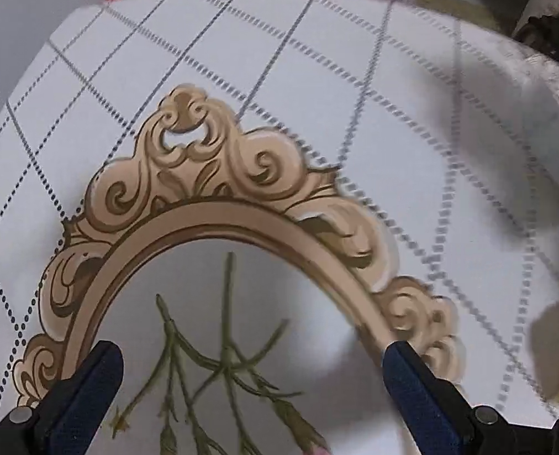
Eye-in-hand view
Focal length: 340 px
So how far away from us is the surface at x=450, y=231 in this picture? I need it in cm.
14.6 cm
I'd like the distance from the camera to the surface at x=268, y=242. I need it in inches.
5.6 in
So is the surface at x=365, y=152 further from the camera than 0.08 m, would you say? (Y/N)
Y
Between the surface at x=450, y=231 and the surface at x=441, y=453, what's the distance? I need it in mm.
104 mm
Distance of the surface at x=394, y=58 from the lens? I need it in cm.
18.8 cm
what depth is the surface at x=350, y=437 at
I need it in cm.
11.3 cm
